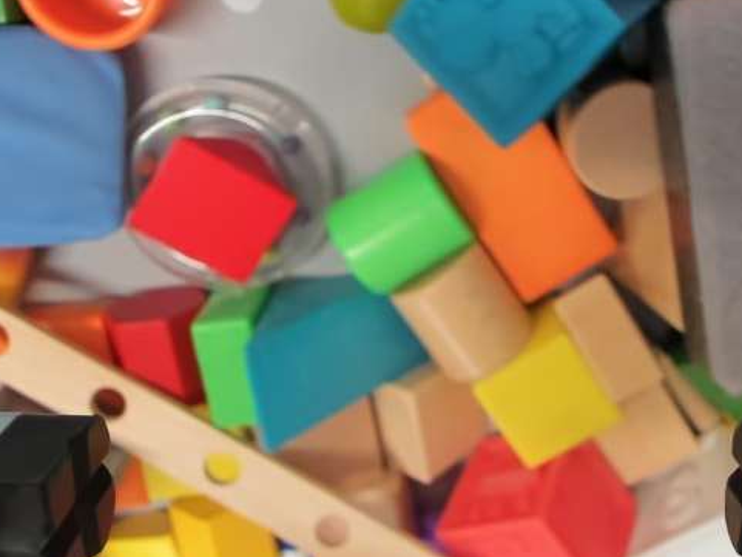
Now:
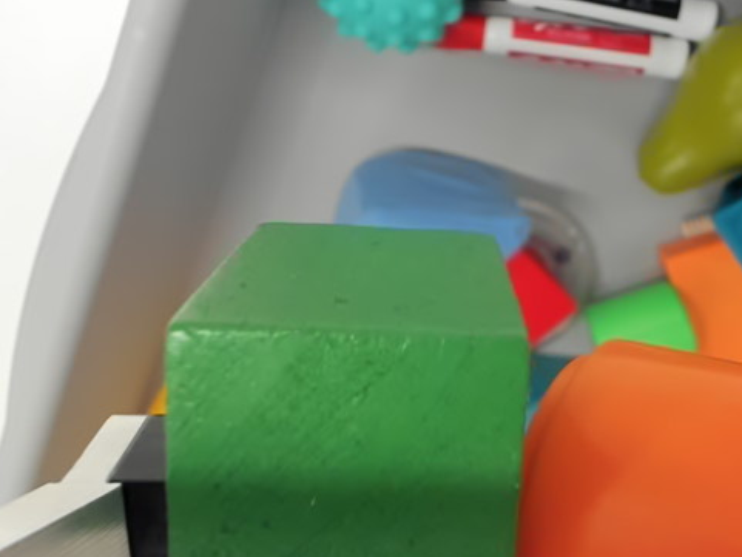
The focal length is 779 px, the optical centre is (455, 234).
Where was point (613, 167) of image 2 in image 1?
[310, 14]
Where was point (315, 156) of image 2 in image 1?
out of view
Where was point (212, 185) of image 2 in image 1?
out of view
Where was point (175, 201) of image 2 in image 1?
out of view
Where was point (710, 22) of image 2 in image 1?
out of view
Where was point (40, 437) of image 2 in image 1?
out of view
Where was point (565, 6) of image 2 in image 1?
out of view
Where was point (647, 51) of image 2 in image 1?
out of view
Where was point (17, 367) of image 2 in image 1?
out of view
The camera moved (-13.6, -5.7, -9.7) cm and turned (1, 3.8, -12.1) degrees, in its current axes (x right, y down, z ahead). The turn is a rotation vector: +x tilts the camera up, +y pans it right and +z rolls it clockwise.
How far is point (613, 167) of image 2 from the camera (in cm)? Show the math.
Same point in image 1: (310, 14)
Lens distortion: small
Corrected for the turn = (310, 14) rotated by (-1, -3.8, 12.1) degrees = (306, -5)
Disparity in x = 306 - 613 = -307 px
Pixels from centre = 306 - 455 = -149 px
Depth = (focal length × move right - pixels from centre × move ahead) / disparity = (779 × (-13.6) - (-149) × (-9.7)) / (-307) = (-10594.4 - 1445.3) / (-307) = -12039.7 / (-307) = 39.2 cm
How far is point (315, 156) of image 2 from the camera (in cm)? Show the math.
Same point in image 1: out of view, so can't triangulate
Depth ≈ 39.0 cm
